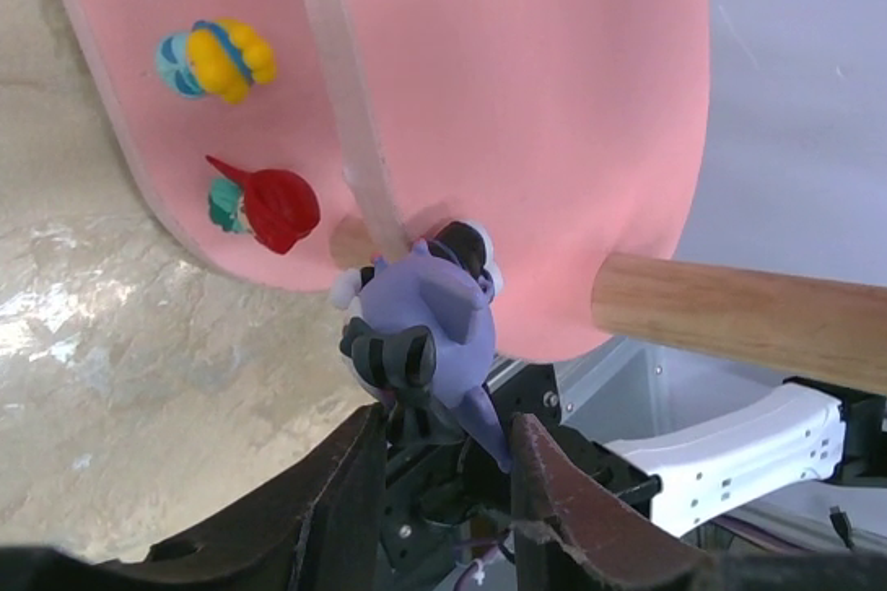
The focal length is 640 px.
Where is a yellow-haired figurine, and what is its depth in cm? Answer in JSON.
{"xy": [220, 57], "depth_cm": 23.4}
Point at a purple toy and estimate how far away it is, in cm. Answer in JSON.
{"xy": [419, 341], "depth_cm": 12.6}
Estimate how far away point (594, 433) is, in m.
0.629
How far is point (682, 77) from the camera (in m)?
0.246
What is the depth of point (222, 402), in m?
0.340
